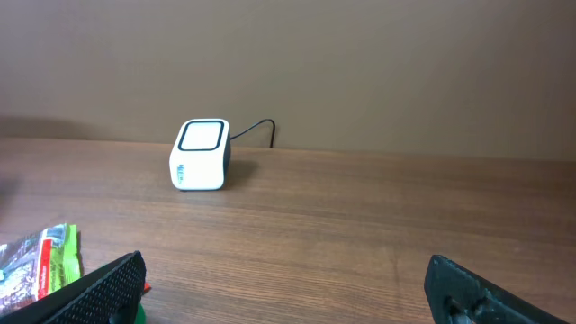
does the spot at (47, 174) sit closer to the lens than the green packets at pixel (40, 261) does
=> no
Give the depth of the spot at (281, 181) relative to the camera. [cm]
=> It's about 51.5cm away.
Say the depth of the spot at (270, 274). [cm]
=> The camera is 32.9cm from the spot at (270, 274).
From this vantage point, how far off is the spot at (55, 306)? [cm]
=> 6.0cm or so.
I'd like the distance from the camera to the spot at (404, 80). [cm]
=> Somewhere near 54.2cm.
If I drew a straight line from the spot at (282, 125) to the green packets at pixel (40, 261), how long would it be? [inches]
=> It's about 17.5in.
